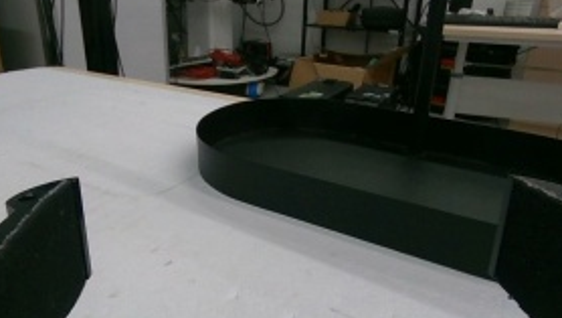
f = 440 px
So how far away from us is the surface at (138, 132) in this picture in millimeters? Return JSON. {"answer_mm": 400}
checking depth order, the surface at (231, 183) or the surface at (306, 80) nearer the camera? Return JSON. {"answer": "surface at (231, 183)"}
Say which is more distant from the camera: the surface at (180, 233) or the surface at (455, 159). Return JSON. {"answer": "surface at (455, 159)"}
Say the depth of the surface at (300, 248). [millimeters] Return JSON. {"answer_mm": 237}
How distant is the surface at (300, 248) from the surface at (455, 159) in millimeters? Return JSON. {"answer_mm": 177}
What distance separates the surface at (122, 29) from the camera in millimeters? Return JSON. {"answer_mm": 2366}
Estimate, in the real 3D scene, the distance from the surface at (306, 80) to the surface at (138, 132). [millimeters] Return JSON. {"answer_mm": 2481}
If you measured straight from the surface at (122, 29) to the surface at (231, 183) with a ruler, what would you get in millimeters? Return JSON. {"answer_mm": 2360}
